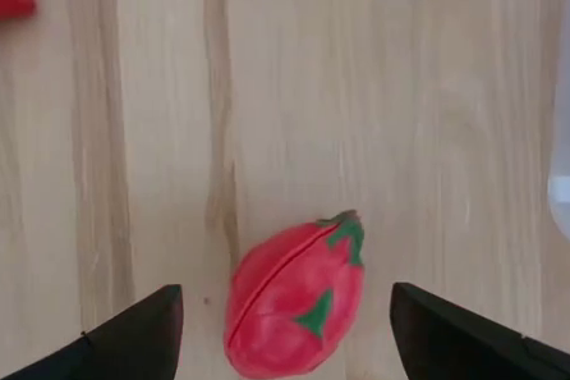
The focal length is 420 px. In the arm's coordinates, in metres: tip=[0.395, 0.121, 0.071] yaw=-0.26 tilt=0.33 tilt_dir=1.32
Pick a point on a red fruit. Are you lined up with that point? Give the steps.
Red fruit: at (293, 302)
Going straight down, the gripper lands at: (277, 282)
Offset right in the image ~ 0.005 m
Offset up in the image ~ -0.007 m
Image right, in the arm's axes = (cos(yaw), sin(yaw)) = (cos(-0.26), sin(-0.26)) = (0.966, -0.257)
Image up, in the arm's axes = (-sin(yaw), cos(yaw)) = (0.257, 0.966)
Move = offset right * image right + offset up * image up = 0.005 * (0.966, -0.257) + (-0.007) * (0.257, 0.966) = (0.003, -0.008) m
Goal = tip + move = (0.395, 0.121) + (0.003, -0.008) = (0.398, 0.113) m
Length of the move = sqrt(0.003**2 + (-0.008)**2) = 0.009 m
Lined up (within 0.02 m)? 0.009 < 0.02, so yes
